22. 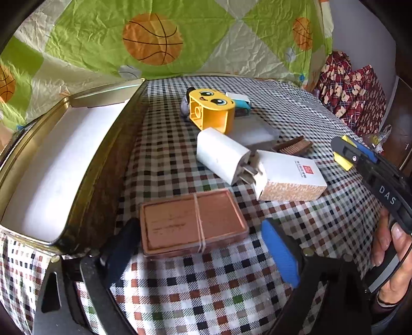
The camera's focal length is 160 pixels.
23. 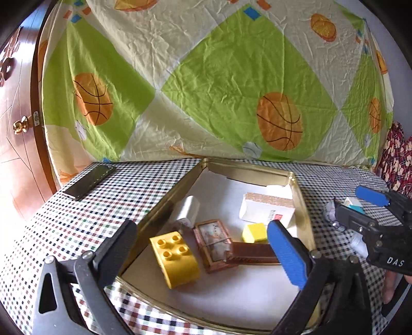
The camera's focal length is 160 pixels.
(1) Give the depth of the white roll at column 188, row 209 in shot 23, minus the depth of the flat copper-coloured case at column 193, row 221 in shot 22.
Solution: 3.9 inches
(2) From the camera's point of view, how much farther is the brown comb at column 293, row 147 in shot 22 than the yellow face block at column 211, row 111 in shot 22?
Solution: ~1.6 inches
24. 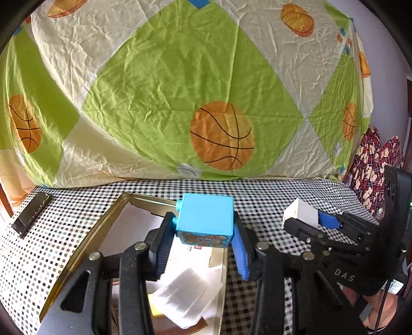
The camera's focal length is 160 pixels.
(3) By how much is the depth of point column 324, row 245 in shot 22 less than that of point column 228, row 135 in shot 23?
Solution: 11.6 inches
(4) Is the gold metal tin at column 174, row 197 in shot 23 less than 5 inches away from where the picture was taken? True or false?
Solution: false
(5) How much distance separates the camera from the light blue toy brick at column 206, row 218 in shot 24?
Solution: ~4.1 inches
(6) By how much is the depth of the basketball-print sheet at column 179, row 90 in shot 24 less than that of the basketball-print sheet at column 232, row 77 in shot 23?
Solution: 2.1 inches
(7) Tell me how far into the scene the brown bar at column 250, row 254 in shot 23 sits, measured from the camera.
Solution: ~5.3 inches
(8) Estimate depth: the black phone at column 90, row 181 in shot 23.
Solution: ~12.6 inches
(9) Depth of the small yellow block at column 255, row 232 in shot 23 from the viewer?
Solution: ~6.8 inches
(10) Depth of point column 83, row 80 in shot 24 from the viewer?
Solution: ~7.7 inches
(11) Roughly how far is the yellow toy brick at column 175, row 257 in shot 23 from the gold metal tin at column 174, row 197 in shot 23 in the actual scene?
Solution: ~4.8 inches
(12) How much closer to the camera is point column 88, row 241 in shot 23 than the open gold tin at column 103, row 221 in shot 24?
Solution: 1.2 inches
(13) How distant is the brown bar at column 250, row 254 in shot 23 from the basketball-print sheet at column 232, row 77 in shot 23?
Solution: ~14.0 inches
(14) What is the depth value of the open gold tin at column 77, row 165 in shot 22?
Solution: ~5.7 inches
